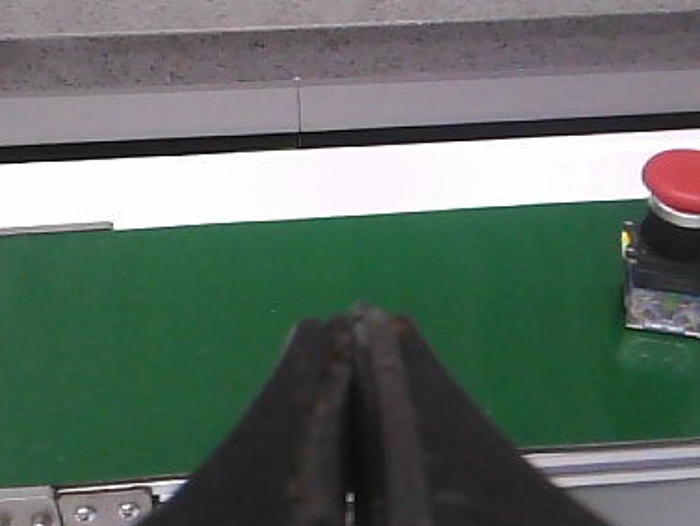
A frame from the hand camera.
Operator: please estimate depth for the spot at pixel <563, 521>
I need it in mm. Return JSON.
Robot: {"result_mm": 73}
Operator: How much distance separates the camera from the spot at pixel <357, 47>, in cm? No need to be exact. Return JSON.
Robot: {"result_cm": 57}
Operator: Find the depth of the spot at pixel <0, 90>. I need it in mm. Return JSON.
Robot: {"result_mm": 581}
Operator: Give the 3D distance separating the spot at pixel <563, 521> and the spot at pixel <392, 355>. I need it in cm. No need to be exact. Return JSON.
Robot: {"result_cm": 3}
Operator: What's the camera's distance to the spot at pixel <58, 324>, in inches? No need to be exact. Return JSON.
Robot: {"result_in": 16}
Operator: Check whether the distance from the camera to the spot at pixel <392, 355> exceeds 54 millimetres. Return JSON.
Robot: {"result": true}
